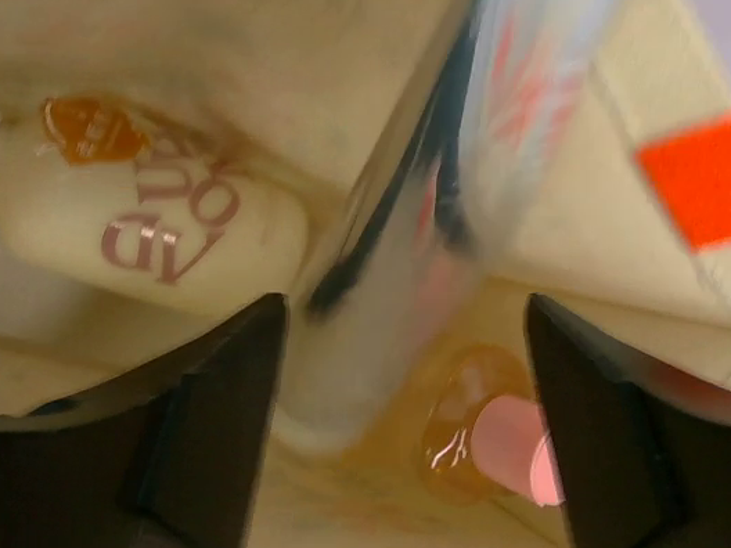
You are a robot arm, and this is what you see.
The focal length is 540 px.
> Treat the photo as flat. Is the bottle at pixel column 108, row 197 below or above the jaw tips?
above
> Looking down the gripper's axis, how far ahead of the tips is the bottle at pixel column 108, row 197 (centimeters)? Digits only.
6.8
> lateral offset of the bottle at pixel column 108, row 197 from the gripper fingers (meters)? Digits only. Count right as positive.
-0.117
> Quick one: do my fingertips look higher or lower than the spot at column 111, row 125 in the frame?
lower
